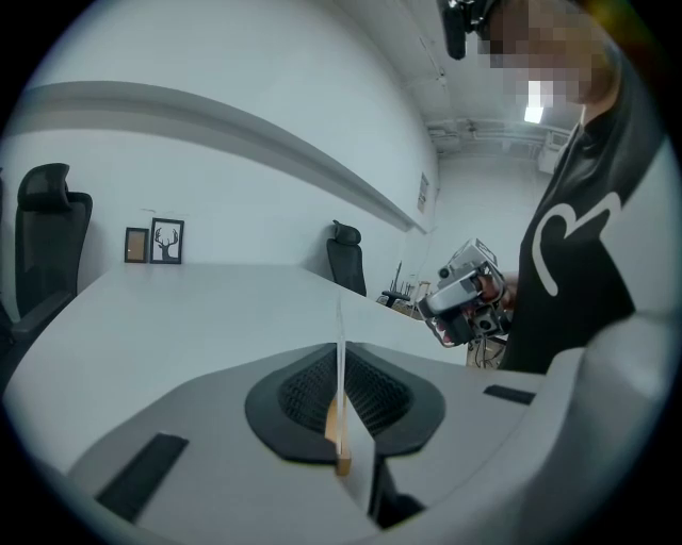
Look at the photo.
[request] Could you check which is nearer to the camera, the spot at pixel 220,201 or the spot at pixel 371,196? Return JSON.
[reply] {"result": "spot at pixel 220,201"}
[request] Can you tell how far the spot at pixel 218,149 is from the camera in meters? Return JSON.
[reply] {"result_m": 0.53}
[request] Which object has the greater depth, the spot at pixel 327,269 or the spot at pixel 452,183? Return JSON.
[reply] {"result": "spot at pixel 452,183"}
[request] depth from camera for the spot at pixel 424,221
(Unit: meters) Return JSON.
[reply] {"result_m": 2.18}
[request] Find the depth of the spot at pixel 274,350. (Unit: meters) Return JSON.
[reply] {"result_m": 0.27}
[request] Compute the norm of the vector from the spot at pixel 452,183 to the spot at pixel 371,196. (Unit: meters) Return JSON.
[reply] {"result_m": 1.97}
